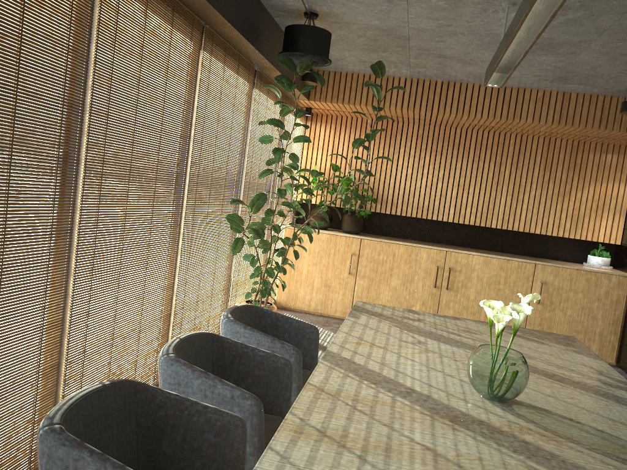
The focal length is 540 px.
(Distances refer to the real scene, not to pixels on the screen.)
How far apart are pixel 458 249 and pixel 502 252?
0.95 metres

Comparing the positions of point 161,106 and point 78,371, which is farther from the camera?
point 161,106

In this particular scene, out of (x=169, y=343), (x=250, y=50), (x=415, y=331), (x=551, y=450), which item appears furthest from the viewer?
(x=250, y=50)

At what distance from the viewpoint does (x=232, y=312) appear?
374 cm

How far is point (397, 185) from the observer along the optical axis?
845 centimetres

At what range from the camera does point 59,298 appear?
306cm

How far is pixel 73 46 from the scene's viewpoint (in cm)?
288

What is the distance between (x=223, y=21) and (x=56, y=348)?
8.94 ft

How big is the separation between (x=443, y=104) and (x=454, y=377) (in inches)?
196

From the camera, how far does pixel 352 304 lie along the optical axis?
8069mm

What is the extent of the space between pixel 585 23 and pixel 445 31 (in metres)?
1.21

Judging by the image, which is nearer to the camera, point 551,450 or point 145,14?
point 551,450

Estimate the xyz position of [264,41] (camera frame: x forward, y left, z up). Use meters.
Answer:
(5.23, 0.48, 1.87)

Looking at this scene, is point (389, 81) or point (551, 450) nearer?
point (551, 450)

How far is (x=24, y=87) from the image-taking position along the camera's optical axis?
8.45ft

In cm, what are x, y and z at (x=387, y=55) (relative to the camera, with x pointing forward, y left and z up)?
(626, -85, 207)

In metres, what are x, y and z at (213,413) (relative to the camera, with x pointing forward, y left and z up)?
(2.33, 0.43, -0.77)

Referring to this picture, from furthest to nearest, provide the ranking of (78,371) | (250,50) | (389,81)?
(389,81) → (250,50) → (78,371)

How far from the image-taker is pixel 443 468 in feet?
6.25

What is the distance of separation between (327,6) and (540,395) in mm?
3698

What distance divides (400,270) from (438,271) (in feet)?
1.76

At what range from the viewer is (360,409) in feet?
7.69

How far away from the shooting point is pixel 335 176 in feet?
27.6
